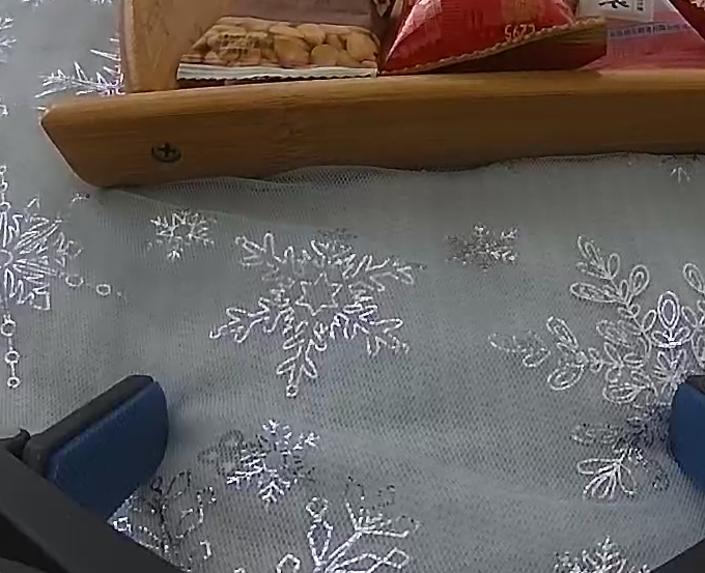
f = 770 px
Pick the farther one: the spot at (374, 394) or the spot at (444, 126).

The spot at (444, 126)

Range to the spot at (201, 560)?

129 mm

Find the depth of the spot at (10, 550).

79 mm

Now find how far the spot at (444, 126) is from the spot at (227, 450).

96 mm

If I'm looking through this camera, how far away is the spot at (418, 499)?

134 mm

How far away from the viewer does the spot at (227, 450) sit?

144 mm

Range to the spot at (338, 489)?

136 mm

